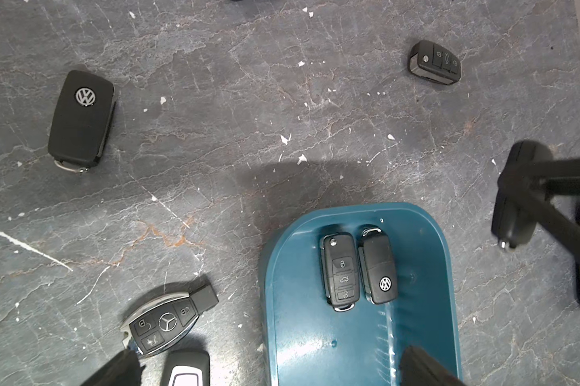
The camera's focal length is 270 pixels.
Q: Is nudging the black key fob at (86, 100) to the left in the camera frame the way to close the gap between it and the gripper?
A: No
Q: To tow the black key fob toward the nearer side edge of the picture, do you pull it left?
A: Yes
